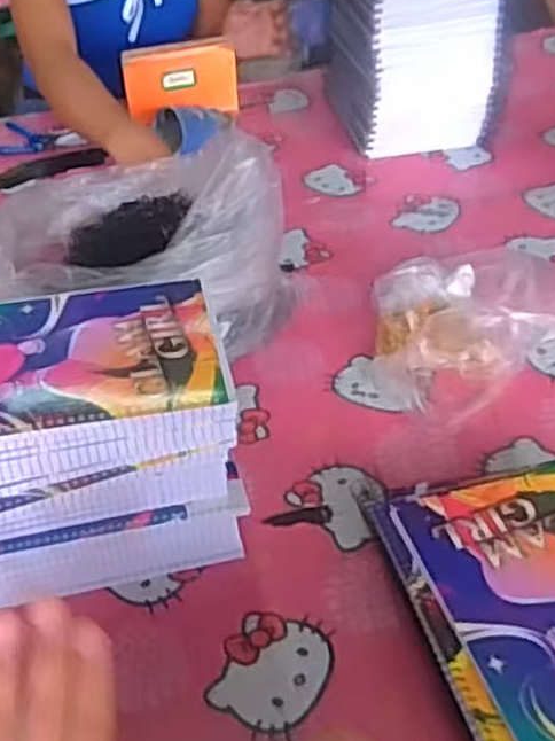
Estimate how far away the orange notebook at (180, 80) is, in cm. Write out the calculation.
Opposite edges: (123, 80), (238, 80)
Real size ≈ 16.0 cm
Size in the image = 238 − 123 = 115 px
Focal length ≈ 860 px
Distance = focal length × real size / size in the image = 860 × 16.0 / 115 = 119.7 cm
